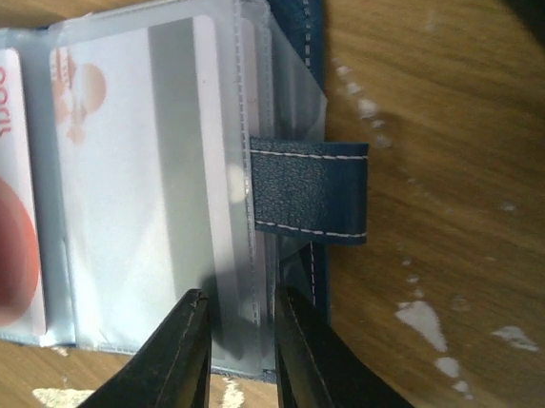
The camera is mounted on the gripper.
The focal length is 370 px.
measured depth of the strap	3 in
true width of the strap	1 in
